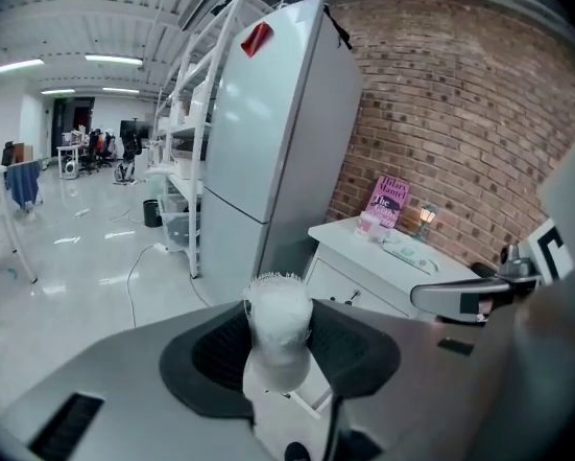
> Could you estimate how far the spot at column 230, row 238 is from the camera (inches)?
About 25.9 inches from the camera.
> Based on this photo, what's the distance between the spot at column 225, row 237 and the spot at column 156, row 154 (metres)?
Straight line: 2.076 metres.
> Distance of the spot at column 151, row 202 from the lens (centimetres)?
Roughly 130.7 centimetres.
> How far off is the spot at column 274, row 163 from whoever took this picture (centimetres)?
About 44.0 centimetres from the camera.
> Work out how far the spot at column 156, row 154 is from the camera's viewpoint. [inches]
About 63.5 inches from the camera.
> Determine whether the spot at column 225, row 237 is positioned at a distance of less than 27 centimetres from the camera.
No.
